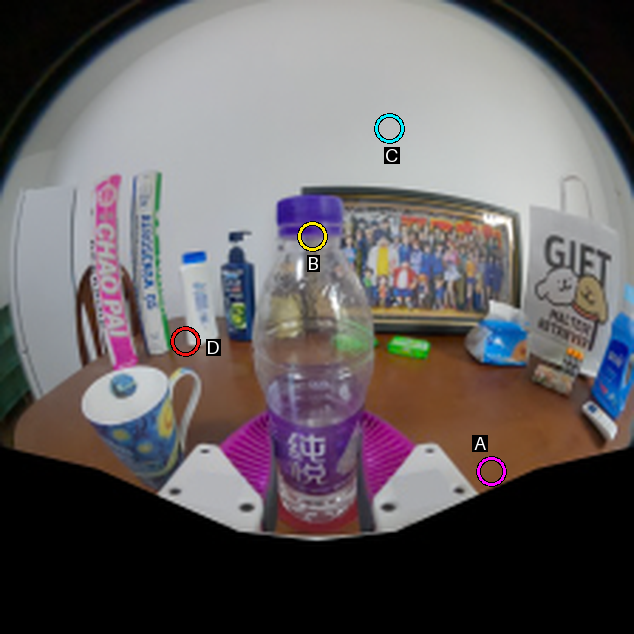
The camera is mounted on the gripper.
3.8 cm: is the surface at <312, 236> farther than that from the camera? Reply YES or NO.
YES.
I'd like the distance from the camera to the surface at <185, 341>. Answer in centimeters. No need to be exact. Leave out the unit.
53
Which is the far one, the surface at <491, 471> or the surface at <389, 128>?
surface at <389, 128>
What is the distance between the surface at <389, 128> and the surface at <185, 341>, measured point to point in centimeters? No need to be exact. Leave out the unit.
78
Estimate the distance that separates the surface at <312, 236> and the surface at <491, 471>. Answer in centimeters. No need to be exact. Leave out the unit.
29
